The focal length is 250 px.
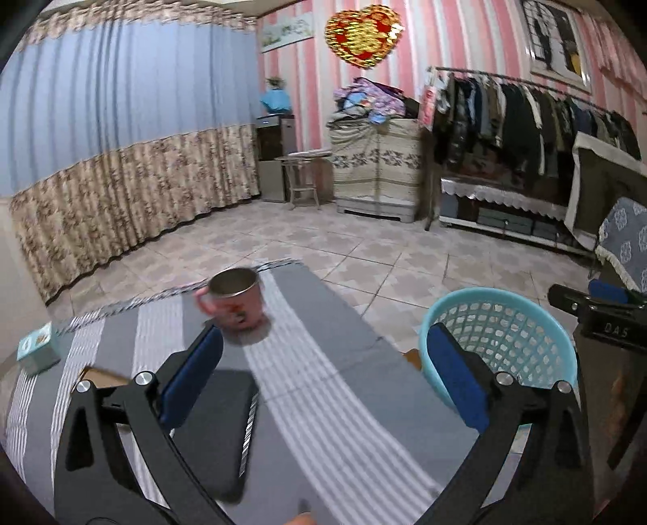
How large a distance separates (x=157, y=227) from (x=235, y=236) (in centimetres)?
93.2

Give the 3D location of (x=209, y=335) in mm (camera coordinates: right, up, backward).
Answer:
(-48, -33, -94)

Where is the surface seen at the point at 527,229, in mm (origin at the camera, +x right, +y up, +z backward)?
(1669, 228, -1527)

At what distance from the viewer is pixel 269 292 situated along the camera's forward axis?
1.360ft

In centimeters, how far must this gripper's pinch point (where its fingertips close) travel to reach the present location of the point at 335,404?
15.4

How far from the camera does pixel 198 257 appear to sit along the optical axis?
1671 millimetres

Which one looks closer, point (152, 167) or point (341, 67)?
point (152, 167)

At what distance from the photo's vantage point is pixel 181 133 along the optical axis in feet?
6.554

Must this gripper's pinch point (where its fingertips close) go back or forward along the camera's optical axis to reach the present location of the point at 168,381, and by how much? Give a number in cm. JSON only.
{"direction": "back", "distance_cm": 6.7}

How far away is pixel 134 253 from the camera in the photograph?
183.0 centimetres

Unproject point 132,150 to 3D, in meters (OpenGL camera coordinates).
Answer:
(-1.723, 0.966, -1.604)

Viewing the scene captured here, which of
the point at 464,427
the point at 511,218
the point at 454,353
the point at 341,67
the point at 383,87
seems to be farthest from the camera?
the point at 341,67

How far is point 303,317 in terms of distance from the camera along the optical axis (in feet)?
1.173

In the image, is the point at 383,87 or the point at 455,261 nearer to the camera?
the point at 455,261

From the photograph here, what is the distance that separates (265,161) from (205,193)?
0.785 meters

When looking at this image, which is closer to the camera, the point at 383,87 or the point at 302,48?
the point at 383,87

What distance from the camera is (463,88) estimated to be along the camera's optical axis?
1307mm

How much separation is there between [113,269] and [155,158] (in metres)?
1.109

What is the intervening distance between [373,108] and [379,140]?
284mm

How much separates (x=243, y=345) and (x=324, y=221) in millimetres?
1905

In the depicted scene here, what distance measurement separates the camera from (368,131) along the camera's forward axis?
183.1 cm

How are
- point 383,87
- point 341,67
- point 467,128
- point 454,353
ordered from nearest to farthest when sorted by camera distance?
point 454,353 < point 467,128 < point 383,87 < point 341,67

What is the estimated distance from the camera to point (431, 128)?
153.8 cm

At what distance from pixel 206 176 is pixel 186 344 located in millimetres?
2575

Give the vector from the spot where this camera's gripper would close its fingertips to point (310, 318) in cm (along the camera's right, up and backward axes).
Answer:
(-1.8, -5.4, -22.6)

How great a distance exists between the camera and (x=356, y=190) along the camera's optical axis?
6.992ft

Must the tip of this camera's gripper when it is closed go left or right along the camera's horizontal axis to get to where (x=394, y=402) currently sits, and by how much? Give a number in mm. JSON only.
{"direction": "right", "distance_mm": 74}
